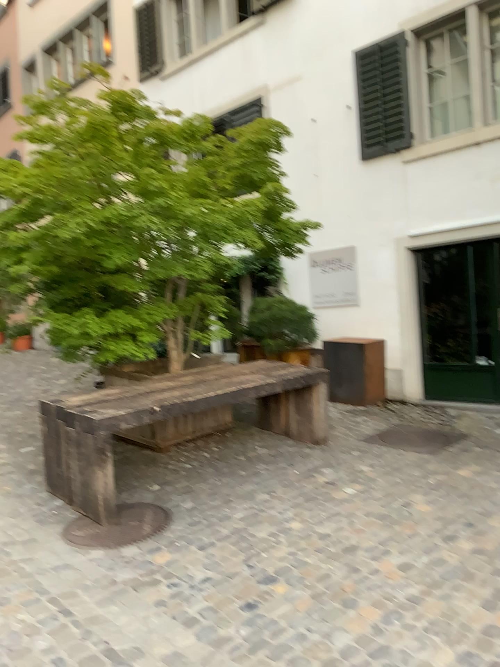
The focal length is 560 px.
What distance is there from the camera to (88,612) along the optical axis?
272 centimetres

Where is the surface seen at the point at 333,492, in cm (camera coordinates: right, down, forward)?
(61, 120, 414)

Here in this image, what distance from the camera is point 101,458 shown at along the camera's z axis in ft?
12.5

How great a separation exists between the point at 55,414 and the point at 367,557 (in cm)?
246

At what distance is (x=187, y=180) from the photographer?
457cm

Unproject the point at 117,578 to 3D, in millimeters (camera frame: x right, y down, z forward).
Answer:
(-734, 1352, 3047)

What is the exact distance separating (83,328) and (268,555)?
236 cm

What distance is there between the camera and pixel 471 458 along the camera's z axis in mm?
4789

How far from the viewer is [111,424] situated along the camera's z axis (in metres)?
3.87

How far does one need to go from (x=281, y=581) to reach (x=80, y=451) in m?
1.74

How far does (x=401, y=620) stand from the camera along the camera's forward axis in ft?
8.40

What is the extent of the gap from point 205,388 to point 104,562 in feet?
5.62

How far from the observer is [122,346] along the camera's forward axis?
4.78m

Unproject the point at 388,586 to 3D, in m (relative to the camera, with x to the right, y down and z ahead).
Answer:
(0.70, 1.31, 2.85)

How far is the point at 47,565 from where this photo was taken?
10.6 feet

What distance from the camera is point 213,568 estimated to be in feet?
10.2

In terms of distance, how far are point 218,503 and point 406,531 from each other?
133 cm
